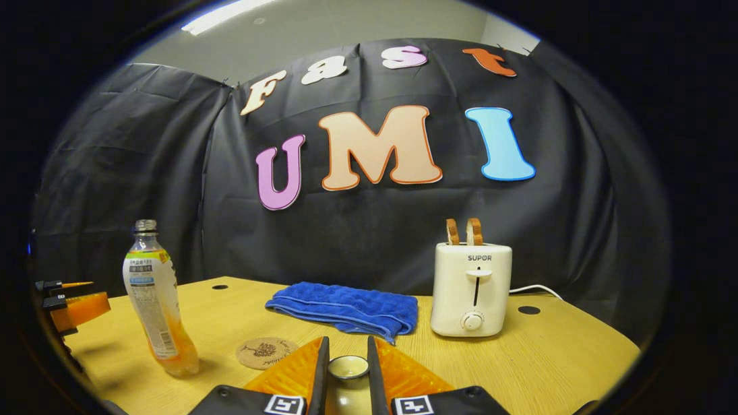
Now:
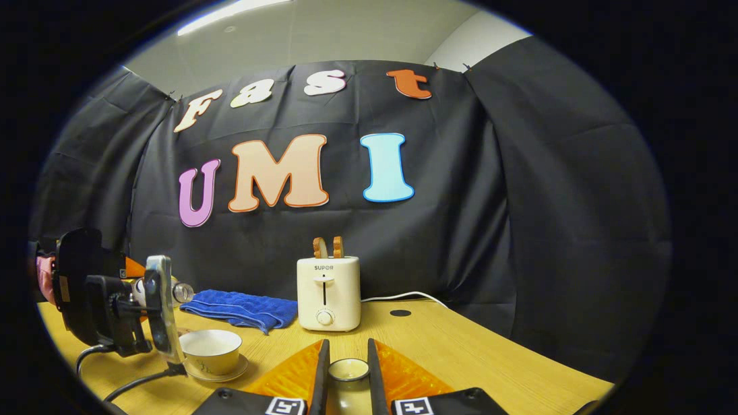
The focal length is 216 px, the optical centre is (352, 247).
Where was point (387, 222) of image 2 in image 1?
[509, 204]
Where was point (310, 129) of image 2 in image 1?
[405, 101]
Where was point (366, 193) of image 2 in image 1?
[484, 169]
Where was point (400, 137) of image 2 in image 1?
[506, 112]
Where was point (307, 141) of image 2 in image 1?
[407, 112]
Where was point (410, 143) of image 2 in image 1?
[517, 119]
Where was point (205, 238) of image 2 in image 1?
[293, 221]
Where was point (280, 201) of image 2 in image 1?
[385, 177]
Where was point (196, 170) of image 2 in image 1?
[276, 148]
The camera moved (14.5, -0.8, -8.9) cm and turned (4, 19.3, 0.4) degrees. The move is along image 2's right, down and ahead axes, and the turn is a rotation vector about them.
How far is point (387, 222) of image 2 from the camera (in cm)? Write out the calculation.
In image 1: (509, 204)
Lens distortion: too large to triangulate
Depth by eye ~ 69.8 cm
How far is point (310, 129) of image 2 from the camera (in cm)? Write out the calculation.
In image 1: (405, 101)
Lens distortion: too large to triangulate
Depth by eye ~ 73.5 cm
